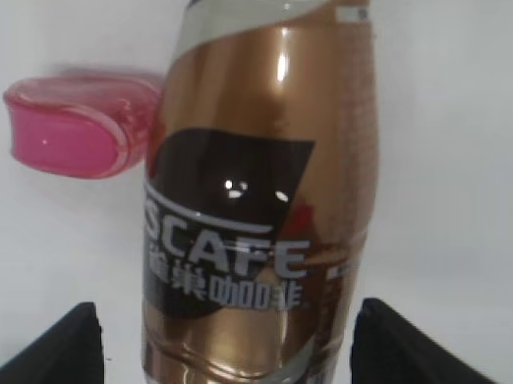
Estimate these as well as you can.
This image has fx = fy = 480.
The left-right offset of the coffee near (252, 222) with respect to the end effector is 0.2 inches to the right.
In image space, the end effector points at the coffee near (252, 222) after moving up.
The gripper is lined up with the pink pencil sharpener near (75, 129) once it moves 1.4 inches to the left and 1.7 inches up.
The approach-axis offset between the TCP and the pink pencil sharpener near (75, 129) is 0.6 inches.
